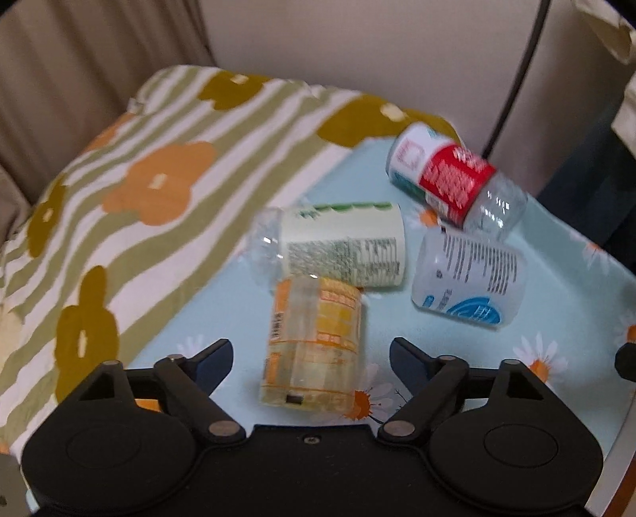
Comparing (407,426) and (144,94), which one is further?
(144,94)

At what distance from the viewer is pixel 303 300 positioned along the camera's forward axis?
0.179m

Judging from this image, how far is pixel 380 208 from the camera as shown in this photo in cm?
19.7

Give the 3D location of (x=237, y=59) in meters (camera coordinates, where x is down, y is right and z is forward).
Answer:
(-0.861, -0.298, 0.920)

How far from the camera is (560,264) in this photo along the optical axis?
0.204 meters

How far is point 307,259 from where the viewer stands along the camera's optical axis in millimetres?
195

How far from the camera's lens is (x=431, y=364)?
0.108 m

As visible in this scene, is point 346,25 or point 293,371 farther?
point 346,25

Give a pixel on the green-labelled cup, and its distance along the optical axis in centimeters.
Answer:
[342, 247], 19.1 centimeters

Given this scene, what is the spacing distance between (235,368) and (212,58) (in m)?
1.321

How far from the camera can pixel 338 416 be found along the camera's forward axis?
0.639 ft

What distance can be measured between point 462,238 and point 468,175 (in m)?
0.067

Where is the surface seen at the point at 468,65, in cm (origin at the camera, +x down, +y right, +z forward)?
(-48.6, 35.9, 48.4)

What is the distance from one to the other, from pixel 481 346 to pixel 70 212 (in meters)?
0.879

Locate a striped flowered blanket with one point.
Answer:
(159, 179)

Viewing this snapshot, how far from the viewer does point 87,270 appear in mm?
487

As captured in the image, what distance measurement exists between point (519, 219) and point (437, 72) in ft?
1.847

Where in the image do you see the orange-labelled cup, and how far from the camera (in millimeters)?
(314, 342), 164 millimeters

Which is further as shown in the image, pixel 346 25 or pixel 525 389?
pixel 346 25

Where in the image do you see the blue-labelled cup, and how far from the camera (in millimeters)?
(469,278), 171 millimeters

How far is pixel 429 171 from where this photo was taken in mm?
225

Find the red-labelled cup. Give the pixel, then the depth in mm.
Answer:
[449,179], 215 mm
